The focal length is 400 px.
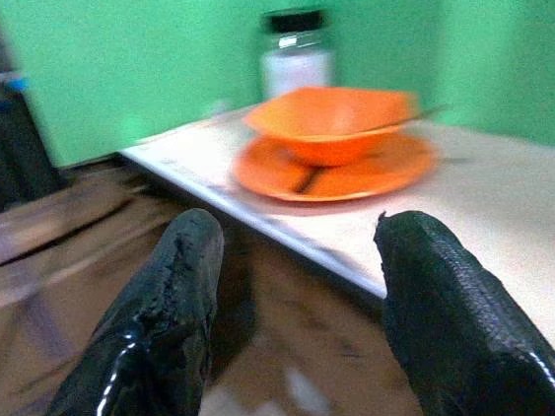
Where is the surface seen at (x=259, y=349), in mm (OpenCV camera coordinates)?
(-43, 345, 987)

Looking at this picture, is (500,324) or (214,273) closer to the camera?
(500,324)

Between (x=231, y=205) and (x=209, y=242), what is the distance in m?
0.294

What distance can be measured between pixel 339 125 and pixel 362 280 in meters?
0.267

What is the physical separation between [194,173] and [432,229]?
398mm

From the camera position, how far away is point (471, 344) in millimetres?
61

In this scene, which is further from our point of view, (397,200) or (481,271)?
(397,200)

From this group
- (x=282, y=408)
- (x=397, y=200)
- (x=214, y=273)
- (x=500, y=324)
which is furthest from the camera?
(x=282, y=408)

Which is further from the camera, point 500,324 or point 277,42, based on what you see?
point 277,42

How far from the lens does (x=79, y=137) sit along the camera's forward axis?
54.2 centimetres

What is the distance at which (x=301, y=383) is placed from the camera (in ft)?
2.401

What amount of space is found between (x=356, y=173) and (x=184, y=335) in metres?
0.354

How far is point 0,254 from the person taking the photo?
2.322 feet

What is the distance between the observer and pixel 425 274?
0.242 feet

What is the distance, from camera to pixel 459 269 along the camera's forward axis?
7.0 centimetres

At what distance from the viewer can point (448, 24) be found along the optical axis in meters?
0.474

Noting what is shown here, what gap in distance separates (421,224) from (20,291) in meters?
0.667

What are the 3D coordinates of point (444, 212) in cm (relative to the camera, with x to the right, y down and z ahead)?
(14.2, 0.4, 34.2)

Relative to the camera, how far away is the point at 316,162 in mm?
416

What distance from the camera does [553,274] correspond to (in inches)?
10.64

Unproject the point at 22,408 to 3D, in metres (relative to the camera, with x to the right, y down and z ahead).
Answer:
(-0.402, 0.315, 0.635)

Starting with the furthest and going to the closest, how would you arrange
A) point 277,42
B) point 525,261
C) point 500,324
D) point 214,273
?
point 277,42, point 525,261, point 214,273, point 500,324

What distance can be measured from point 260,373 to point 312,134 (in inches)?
25.77
